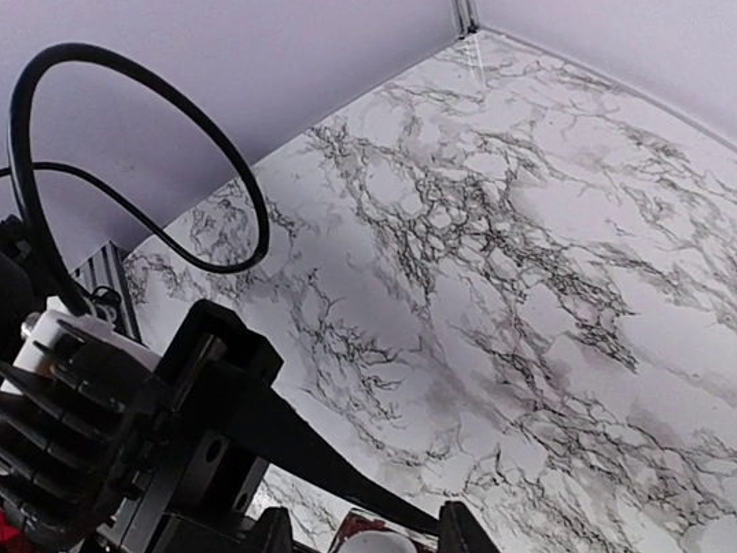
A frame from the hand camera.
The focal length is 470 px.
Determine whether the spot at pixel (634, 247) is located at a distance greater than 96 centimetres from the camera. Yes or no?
no

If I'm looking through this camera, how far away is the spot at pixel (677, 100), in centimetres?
50.9 centimetres

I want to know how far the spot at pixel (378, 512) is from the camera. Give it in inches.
5.0 inches

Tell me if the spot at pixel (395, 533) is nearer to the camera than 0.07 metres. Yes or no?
no

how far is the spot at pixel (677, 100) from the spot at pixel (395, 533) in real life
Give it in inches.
25.2 inches

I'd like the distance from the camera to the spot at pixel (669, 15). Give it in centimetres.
44.0 centimetres

